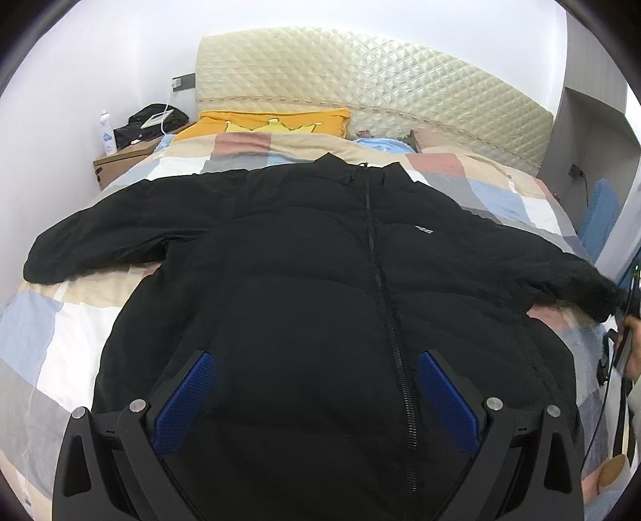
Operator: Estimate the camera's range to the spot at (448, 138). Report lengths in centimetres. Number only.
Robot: 82.3
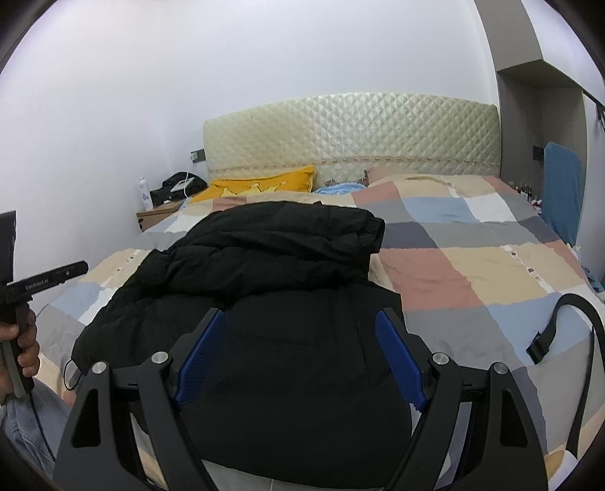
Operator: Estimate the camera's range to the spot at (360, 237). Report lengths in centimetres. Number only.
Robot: 38.0
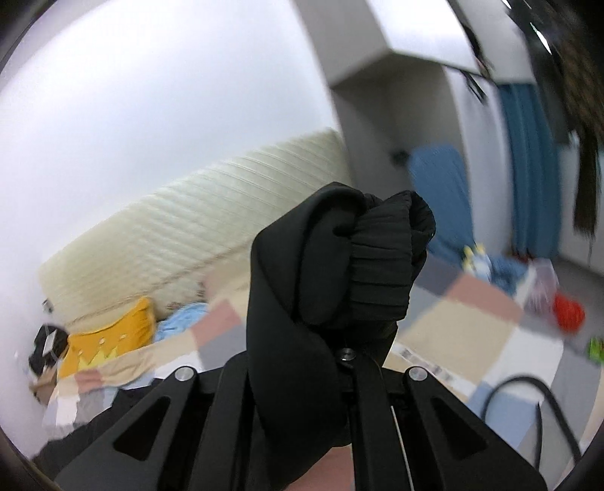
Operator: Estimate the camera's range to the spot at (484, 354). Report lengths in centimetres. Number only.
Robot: 35.0
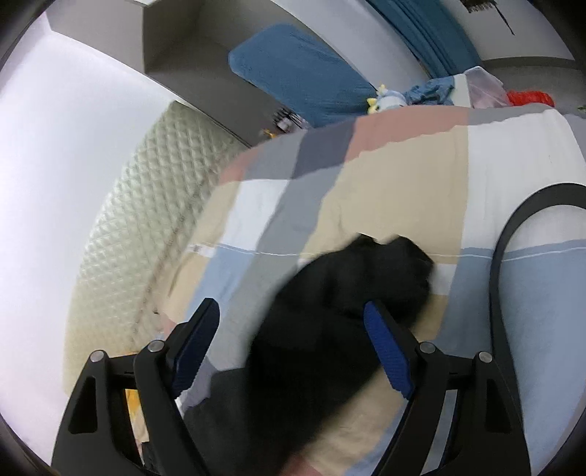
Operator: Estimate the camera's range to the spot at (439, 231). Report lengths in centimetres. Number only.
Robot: 20.9
